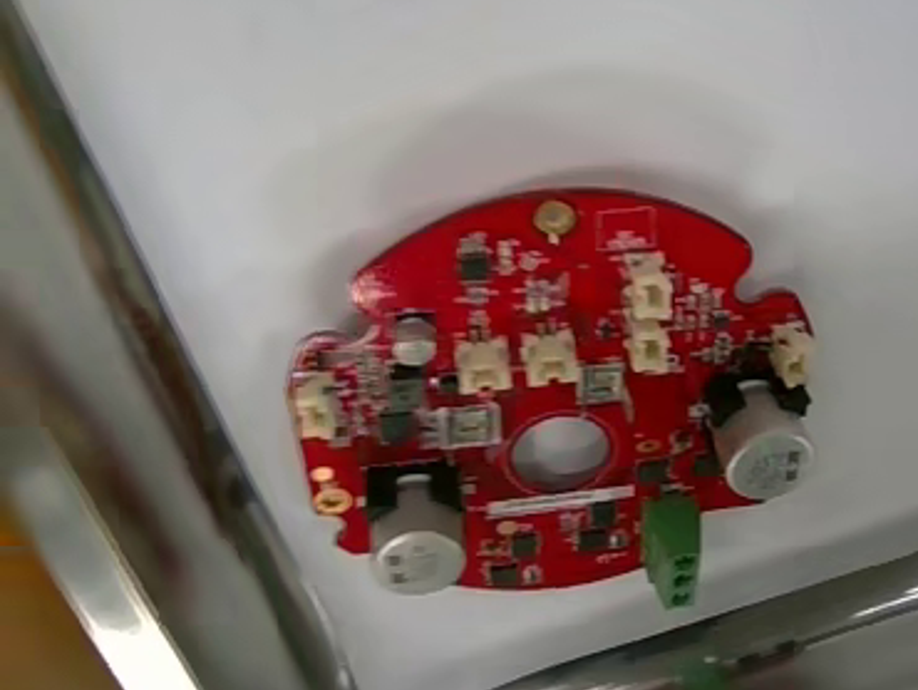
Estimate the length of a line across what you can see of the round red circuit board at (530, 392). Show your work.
Physical span ≈ 9.1 cm
Endpoints: (300, 446), (810, 328)
Span in pixels = √((810 − 300)² + (446 − 328)²) = 523 px
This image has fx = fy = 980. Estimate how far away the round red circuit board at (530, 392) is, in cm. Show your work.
Distance from the camera = focal length × physical span ÷ span in pixels = 980 × 9.1 ÷ 523 = 17.1 cm
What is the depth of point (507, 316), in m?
0.160
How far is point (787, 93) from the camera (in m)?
0.166
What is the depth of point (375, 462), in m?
0.173
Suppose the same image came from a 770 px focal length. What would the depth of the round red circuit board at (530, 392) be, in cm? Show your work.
Distance from the camera = focal length × physical span ÷ span in pixels = 770 × 9.1 ÷ 523 = 13.4 cm
